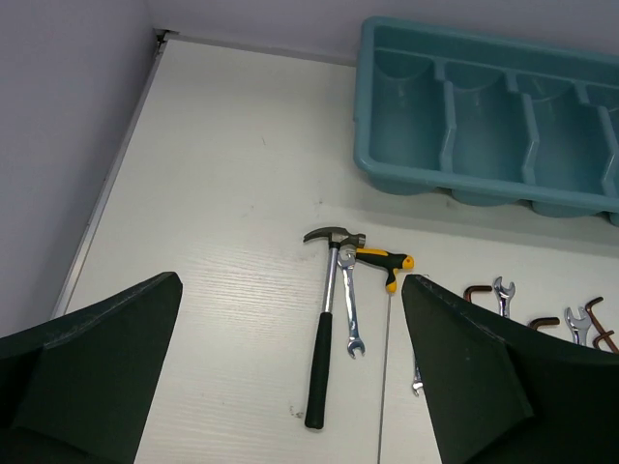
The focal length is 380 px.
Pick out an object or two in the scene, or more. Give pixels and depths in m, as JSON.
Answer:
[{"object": "hammer", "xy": [327, 329], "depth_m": 0.446}]

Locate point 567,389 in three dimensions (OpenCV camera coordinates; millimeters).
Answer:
(40, 23, 57)

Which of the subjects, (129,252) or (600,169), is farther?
(600,169)

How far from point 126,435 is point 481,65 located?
0.692m

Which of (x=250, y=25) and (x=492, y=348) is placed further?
(x=250, y=25)

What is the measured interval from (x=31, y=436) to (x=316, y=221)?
1.491 feet

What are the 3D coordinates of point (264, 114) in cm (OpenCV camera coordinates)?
(-6.4, -19.2, 58.7)

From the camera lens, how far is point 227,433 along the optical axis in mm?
400

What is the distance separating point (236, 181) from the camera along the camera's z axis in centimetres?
53.3

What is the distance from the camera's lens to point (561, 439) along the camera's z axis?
0.204ft

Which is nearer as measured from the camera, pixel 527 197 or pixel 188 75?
pixel 527 197

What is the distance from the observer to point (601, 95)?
2.069ft

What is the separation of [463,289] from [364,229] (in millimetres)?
152

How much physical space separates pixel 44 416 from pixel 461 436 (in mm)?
95

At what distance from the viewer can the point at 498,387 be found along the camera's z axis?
77mm

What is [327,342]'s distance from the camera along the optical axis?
1.443 feet

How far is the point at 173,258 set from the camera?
477 mm

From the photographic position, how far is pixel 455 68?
61.4 centimetres
